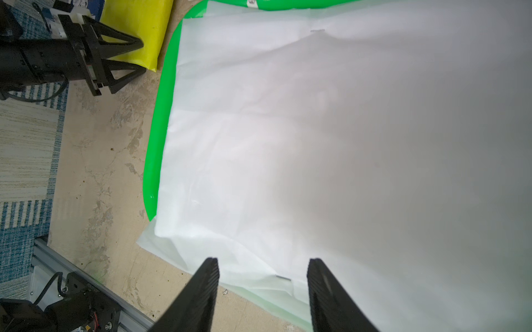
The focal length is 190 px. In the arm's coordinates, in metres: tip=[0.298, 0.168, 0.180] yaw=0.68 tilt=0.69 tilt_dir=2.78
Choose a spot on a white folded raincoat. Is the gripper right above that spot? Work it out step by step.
White folded raincoat: at (317, 144)
Going straight down, the gripper lands at: (289, 245)
Error right in the picture ≈ 0.023 m
Error up in the picture ≈ 0.069 m
Picture right, in the arm's axes = (cos(yaw), sin(yaw)) = (cos(0.68), sin(0.68)) = (0.778, 0.629)
Picture up, in the arm's axes = (-sin(yaw), cos(yaw)) = (-0.629, 0.778)
Move = error right · picture right + error up · picture up = 0.023 · (0.778, 0.629) + 0.069 · (-0.629, 0.778) = (-0.026, 0.068) m
Target = tip + move = (0.298, 0.168) + (-0.026, 0.068) = (0.272, 0.236) m
Length of the move = √((-0.026)² + 0.068²) = 0.073 m
Lined up (within 0.02 m)? 0.073 ≥ 0.02, so no
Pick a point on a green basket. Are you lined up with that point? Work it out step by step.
Green basket: at (161, 115)
Going straight down, the gripper lands at: (289, 245)
Error right in the picture ≈ -0.153 m
Error up in the picture ≈ 0.117 m
Picture right, in the arm's axes = (cos(yaw), sin(yaw)) = (cos(0.68), sin(0.68)) = (0.778, 0.629)
Picture up, in the arm's axes = (-sin(yaw), cos(yaw)) = (-0.629, 0.778)
Move = error right · picture right + error up · picture up = -0.153 · (0.778, 0.629) + 0.117 · (-0.629, 0.778) = (-0.193, -0.005) m
Target = tip + move = (0.298, 0.168) + (-0.193, -0.005) = (0.105, 0.163) m
Length of the move = √((-0.193)² + (-0.005)²) = 0.193 m
Lined up (within 0.02 m)? 0.193 ≥ 0.02, so no
